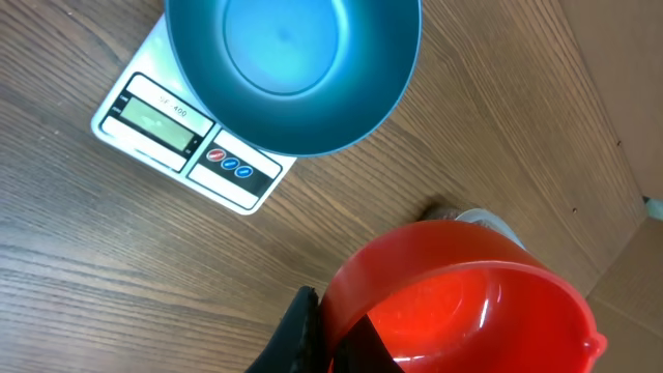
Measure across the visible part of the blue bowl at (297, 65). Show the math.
Actual size ≈ 15.4 cm
Edges: (185, 78), (409, 78)
Size in pixels = 409 − 185 = 224 px
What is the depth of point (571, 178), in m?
0.559
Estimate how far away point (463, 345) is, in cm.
10.3
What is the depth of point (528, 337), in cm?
9.3
